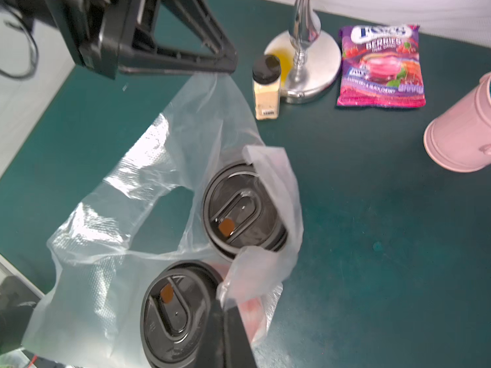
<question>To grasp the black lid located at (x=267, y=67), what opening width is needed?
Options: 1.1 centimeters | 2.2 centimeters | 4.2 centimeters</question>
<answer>4.2 centimeters</answer>
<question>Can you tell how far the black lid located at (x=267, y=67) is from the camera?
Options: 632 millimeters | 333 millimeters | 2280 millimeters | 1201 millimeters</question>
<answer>333 millimeters</answer>
